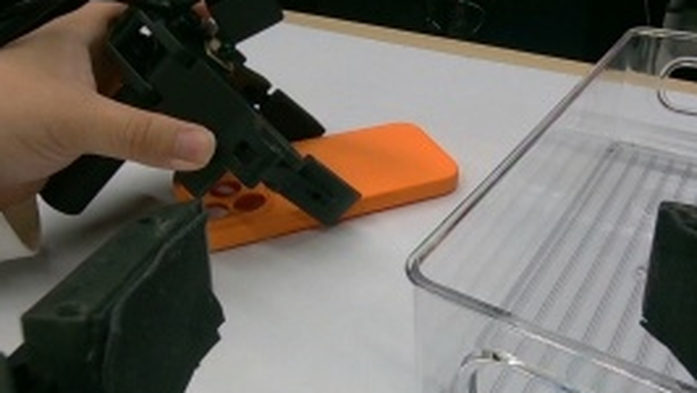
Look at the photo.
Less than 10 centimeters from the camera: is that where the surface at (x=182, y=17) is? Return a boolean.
false
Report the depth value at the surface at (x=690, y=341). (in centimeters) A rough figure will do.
Looks like 9 centimeters.
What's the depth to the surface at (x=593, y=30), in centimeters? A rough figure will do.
170 centimeters.
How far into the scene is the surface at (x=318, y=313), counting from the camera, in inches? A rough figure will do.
It's about 10 inches away.
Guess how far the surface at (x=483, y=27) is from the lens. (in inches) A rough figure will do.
Approximately 83 inches.
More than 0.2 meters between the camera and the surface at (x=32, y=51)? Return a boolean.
true
